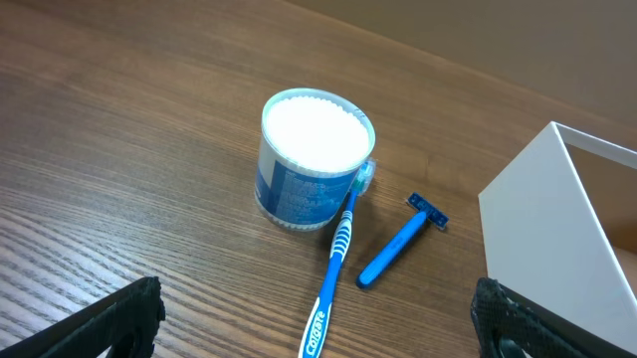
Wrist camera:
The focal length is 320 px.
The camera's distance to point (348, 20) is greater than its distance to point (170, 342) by 14.1 inches.
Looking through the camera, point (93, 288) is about 7.9 inches away.
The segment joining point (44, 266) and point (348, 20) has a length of 20.8 inches.
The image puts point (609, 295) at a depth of 6.7 inches.
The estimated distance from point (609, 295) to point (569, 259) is 1.4 inches.
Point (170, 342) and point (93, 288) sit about 2.4 inches from each other.
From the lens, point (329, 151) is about 8.8 inches away.
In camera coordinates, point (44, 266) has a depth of 7.9 inches.
